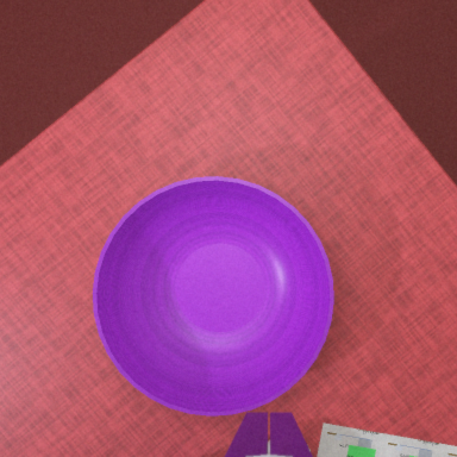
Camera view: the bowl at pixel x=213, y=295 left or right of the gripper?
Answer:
left
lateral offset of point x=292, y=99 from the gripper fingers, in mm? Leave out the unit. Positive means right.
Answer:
18
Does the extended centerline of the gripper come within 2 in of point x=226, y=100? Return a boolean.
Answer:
false
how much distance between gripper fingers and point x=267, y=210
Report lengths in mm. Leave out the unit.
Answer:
250
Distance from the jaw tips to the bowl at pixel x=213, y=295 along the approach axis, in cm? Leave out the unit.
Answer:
26.1
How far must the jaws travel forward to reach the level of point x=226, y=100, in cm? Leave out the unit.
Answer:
29.3
